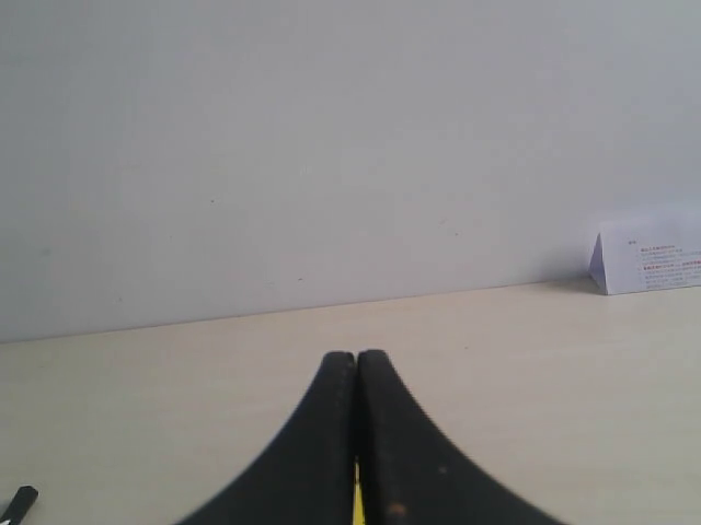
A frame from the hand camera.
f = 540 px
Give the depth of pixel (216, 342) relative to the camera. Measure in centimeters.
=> It's about 64.6 centimeters away.
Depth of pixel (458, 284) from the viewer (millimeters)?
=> 705 millimeters from the camera.
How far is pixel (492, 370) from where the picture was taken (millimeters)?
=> It's roughly 513 millimeters from the lens.
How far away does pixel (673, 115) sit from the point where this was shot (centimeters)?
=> It's roughly 64.5 centimeters from the lens.
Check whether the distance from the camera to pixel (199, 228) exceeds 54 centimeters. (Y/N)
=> Y
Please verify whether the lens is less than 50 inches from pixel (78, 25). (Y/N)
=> Y
